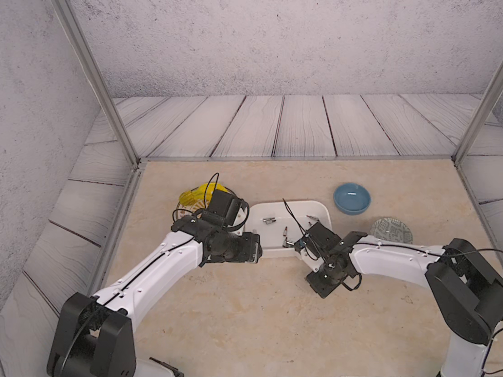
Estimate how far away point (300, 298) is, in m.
0.903
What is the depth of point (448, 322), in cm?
51.3
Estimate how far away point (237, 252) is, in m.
0.749
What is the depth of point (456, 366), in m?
0.602
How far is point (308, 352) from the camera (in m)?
0.817
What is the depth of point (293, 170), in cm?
120.9
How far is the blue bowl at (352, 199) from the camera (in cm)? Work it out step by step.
Endpoints: (334, 199), (371, 199)
True size ≈ 11.5 cm
Size in the image = 371 − 334 = 37 px
Focal length ≈ 340 px
Depth = focal length × true size ÷ size in the image = 340 × 11.5 ÷ 37 = 105.7 cm
